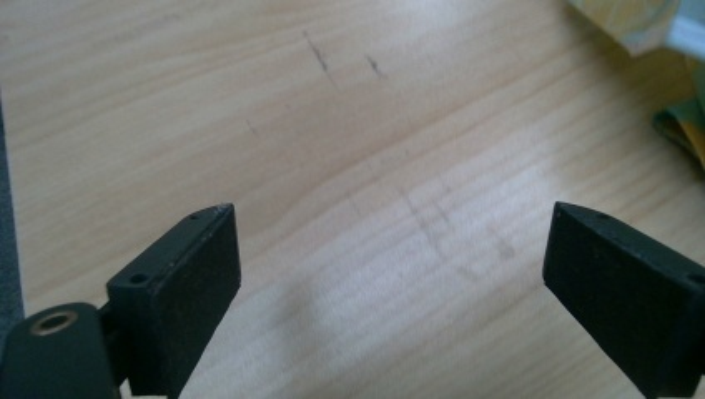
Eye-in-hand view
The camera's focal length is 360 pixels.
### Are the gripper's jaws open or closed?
Open

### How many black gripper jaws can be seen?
Two

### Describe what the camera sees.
The camera looks down at a light wooden surface with visible grain and a few dark scuff marks. Black gripper jaws reach in from the lower left and lower right, with nothing between them. Part of something yellowish and white, with some green and orange below it, shows at the upper right edge.

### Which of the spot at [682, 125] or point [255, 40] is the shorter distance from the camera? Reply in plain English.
The nearer one is the spot at [682, 125].

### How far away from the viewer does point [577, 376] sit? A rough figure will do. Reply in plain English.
About 0.11 m from the camera.

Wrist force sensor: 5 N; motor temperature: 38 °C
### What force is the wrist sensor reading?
The wrist force sensor reads 5 N.

